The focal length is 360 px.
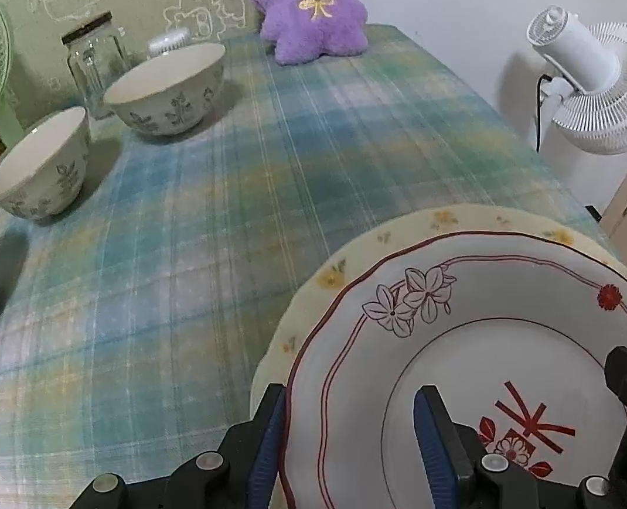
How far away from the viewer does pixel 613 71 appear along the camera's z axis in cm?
38.3

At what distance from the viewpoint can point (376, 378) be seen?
123 millimetres

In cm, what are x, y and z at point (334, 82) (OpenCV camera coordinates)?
(1.9, -18.7, 36.1)

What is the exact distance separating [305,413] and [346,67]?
39.3 cm

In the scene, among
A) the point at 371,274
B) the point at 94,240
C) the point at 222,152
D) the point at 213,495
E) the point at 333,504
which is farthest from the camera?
the point at 222,152

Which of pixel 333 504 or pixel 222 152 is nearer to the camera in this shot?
pixel 333 504

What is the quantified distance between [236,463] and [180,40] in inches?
17.97

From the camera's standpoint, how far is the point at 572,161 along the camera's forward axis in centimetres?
84.6

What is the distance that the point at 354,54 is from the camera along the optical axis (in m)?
0.409

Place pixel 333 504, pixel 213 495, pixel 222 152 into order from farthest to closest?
pixel 222 152 > pixel 333 504 > pixel 213 495

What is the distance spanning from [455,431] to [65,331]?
0.247m

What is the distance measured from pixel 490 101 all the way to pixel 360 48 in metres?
0.420

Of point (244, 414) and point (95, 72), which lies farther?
point (95, 72)

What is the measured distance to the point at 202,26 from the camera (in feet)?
1.522

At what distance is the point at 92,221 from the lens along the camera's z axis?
271 millimetres

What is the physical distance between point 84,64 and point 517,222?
47.7cm

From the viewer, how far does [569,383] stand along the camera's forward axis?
0.118 metres

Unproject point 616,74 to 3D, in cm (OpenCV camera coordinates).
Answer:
(47.9, -32.5, 38.2)

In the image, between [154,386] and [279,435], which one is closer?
[279,435]

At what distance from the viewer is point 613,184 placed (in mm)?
915

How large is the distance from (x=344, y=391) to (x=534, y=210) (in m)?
0.198

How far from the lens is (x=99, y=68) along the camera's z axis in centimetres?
34.6

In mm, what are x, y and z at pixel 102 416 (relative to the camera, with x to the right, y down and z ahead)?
(-124, 87, 166)
